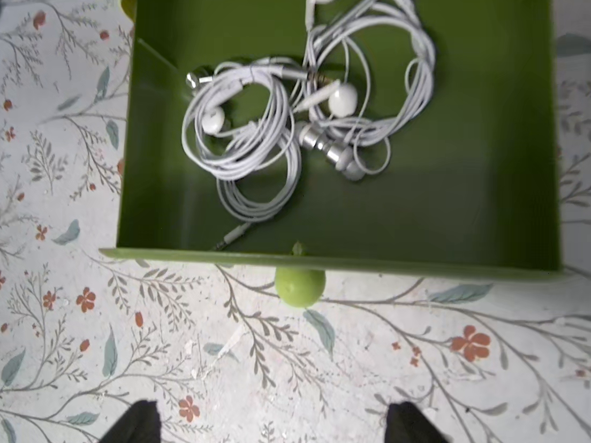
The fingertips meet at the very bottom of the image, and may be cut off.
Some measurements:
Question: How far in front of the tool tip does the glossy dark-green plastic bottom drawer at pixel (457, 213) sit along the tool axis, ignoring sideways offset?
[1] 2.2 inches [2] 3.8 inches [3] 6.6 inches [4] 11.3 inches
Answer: 2

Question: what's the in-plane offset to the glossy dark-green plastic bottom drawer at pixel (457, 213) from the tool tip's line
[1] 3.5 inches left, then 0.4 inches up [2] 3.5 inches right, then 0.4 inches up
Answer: 2

